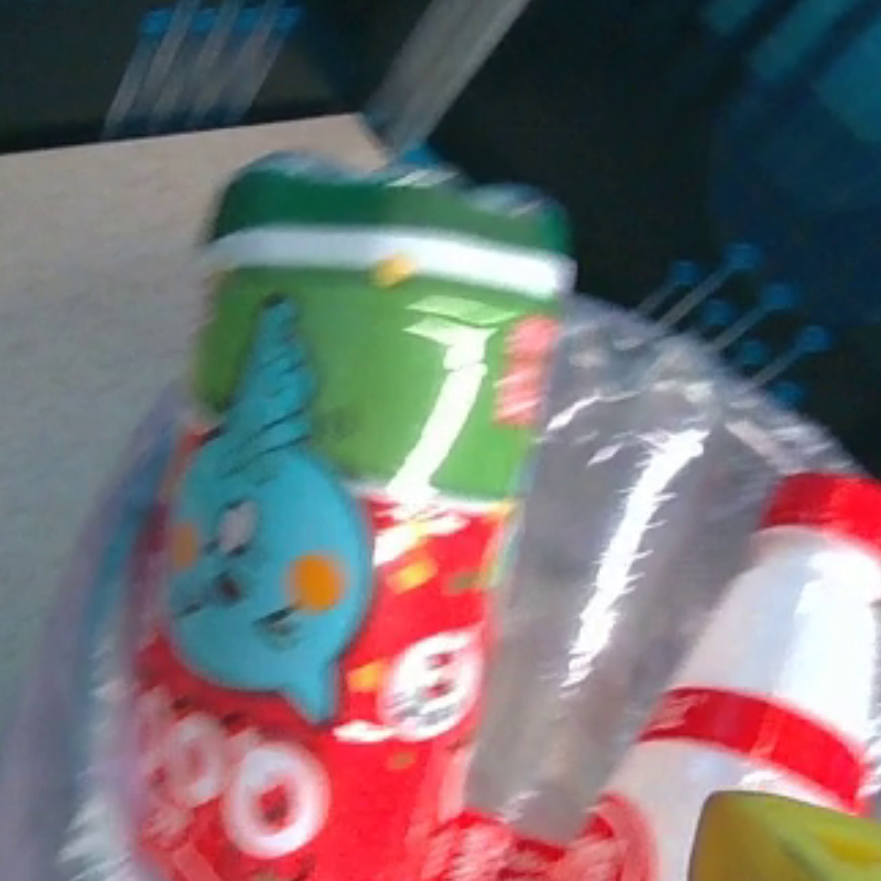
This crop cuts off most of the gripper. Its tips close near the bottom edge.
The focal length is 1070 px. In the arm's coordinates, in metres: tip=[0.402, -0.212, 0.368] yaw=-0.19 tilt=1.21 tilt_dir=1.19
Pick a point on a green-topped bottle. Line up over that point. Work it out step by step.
Green-topped bottle: at (354, 595)
Going straight down, the gripper lands: below the image
Gap right in the image ≈ 0.030 m
Gap up in the image ≈ 0.057 m
Image right, in the arm's axes = (cos(yaw), sin(yaw)) = (cos(-0.19), sin(-0.19)) = (0.982, -0.189)
Image up, in the arm's axes = (-sin(yaw), cos(yaw)) = (0.189, 0.982)
Move = gap right × image right + gap up × image up = 0.030 × (0.982, -0.189) + 0.057 × (0.189, 0.982) = (0.040, 0.050) m
New position = tip + move = (0.402, -0.212) + (0.040, 0.050) = (0.442, -0.162) m
Distance to move = √(0.040² + 0.050²) = 0.064 m
Already lined up (within 0.02 m)? 0.064 ≥ 0.02, so no
